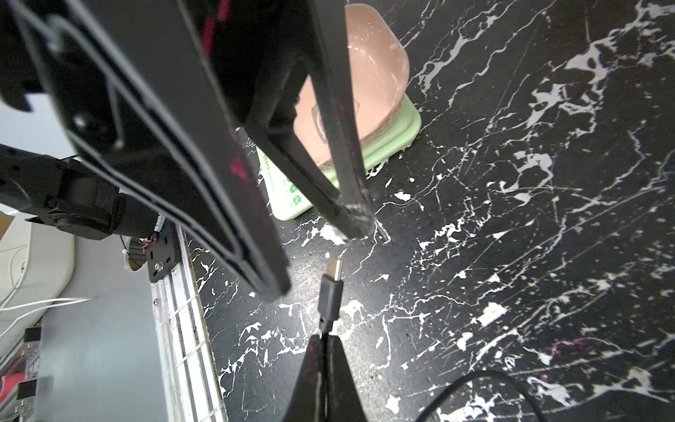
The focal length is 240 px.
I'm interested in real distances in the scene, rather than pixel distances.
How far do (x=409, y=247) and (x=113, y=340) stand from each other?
51.6cm

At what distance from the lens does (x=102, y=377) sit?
0.398m

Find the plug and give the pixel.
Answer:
(330, 289)

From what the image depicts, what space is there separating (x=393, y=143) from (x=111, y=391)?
1.795 feet

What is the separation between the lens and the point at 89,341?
0.446 m

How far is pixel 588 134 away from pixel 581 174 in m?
0.030

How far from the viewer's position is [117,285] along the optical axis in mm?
442

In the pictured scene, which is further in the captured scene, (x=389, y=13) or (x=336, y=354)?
(x=389, y=13)

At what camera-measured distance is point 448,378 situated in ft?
0.595

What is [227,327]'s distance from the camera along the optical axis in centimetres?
29.6

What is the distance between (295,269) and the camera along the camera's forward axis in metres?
0.268

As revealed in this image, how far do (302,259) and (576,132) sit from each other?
0.844ft

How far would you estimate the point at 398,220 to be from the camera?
227mm

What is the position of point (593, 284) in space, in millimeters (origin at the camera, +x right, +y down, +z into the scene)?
(178, 44, 157)

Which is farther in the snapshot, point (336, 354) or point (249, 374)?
point (249, 374)

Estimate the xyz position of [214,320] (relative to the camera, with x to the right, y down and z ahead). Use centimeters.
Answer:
(-14.8, 13.0, 30.9)

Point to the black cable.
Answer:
(482,372)

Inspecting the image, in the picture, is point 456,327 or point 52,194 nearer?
point 456,327

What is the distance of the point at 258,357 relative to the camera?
265mm
